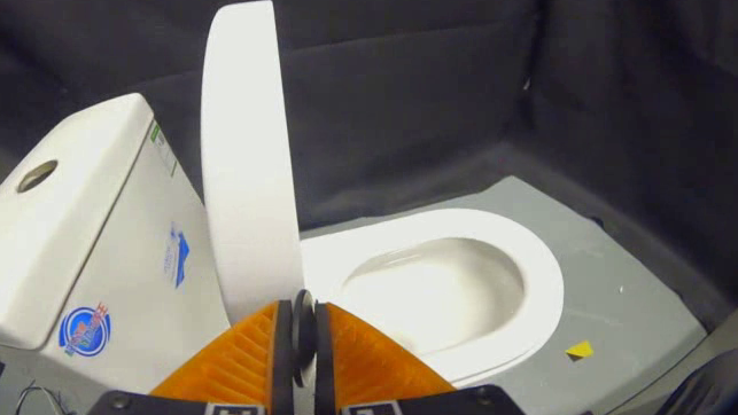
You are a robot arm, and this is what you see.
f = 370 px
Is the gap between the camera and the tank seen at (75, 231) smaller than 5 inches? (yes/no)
no

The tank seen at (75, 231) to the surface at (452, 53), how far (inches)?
approx 38.0 inches

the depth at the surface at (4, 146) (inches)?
23.4 inches or so.

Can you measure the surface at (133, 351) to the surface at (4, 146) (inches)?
I get 34.9 inches.

